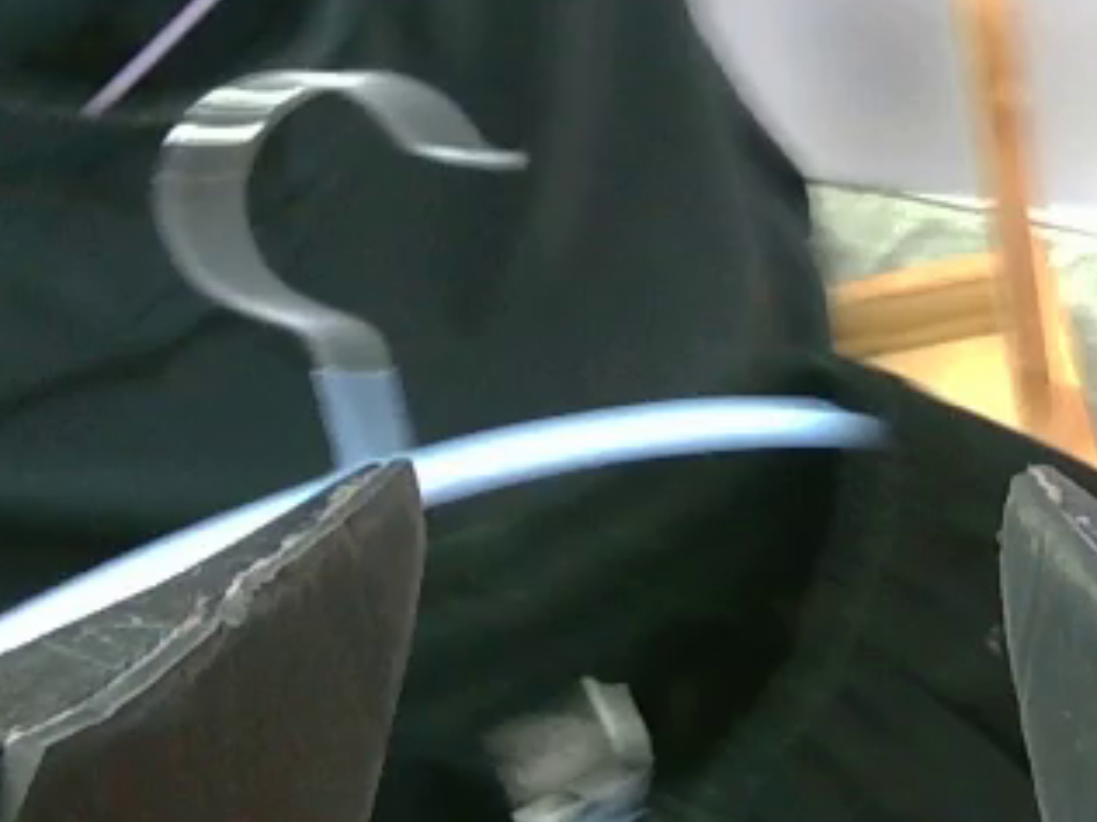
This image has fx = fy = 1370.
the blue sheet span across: Blue sheet not found.
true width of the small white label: 4 centimeters.
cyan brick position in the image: Not found.
